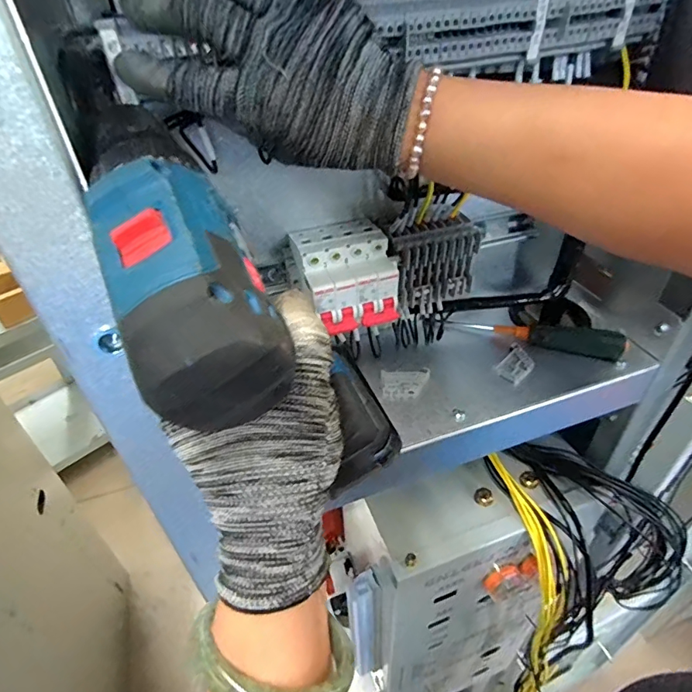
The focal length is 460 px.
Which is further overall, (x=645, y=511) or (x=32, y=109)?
(x=645, y=511)

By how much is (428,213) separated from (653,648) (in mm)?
2039

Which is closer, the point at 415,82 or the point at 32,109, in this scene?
the point at 32,109

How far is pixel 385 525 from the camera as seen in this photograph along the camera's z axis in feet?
1.606

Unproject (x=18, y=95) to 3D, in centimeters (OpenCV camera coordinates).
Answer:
(-11.5, -8.7, 16.2)

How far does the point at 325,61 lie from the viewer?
0.779 feet

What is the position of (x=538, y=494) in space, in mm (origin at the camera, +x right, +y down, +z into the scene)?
(220, 170, 530)

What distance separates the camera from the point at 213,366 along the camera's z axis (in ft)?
0.411

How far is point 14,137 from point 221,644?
210mm

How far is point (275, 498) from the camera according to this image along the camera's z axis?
6.82 inches

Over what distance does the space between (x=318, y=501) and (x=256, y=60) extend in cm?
20.9

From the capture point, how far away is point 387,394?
1.369 ft

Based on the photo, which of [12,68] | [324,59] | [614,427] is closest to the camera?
[12,68]

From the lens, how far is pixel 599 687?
61.33 inches

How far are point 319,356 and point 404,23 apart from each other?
0.716ft

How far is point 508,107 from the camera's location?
24.0cm

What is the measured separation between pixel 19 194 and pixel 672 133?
0.284 metres

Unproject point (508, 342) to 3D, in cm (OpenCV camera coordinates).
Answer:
(16.6, -0.4, 47.4)

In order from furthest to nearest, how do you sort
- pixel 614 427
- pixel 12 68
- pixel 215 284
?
pixel 614 427 > pixel 12 68 > pixel 215 284

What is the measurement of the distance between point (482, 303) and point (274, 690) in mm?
376

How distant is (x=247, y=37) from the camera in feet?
0.732

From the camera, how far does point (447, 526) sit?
0.502 metres

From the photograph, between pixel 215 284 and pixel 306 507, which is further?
pixel 306 507
